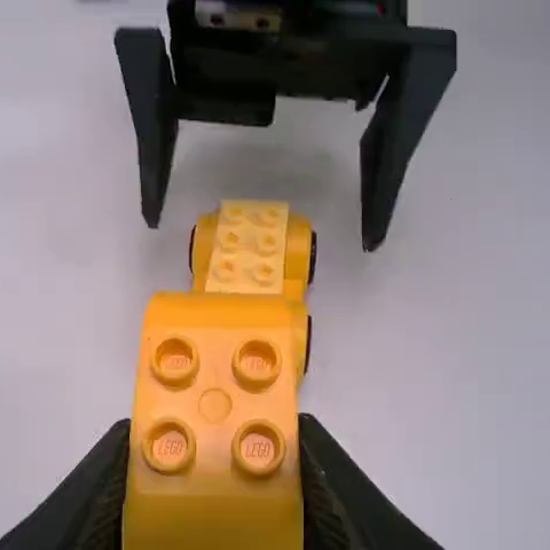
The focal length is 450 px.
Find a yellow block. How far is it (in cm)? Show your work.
Position in the image: (214, 452)
Edges: (132, 420), (295, 423)
Span in the image = sqrt((295 - 132)^2 + (423 - 420)^2) = 163 px
True span: about 3.1 cm
Depth = focal length * true span / span in the image = 450 * 3.1 / 163 = 8.6 cm
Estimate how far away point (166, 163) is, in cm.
20.4
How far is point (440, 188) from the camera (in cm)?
26.2
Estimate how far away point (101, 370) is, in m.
0.21
